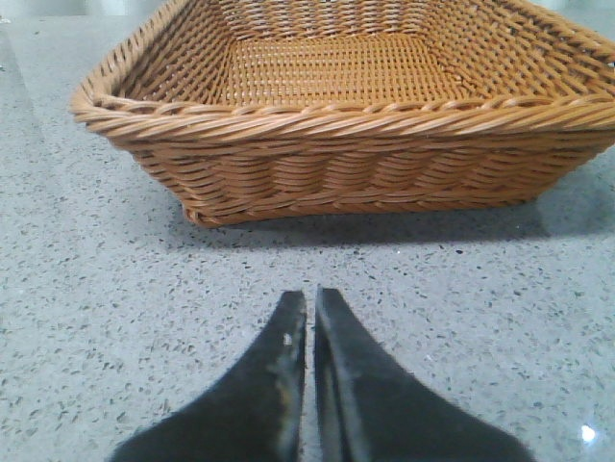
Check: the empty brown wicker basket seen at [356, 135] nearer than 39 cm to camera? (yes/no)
yes
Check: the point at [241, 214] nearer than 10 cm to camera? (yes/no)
no
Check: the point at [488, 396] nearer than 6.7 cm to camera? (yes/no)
no
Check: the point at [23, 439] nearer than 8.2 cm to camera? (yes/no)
no
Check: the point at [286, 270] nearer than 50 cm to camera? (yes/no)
yes
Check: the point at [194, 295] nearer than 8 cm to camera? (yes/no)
no
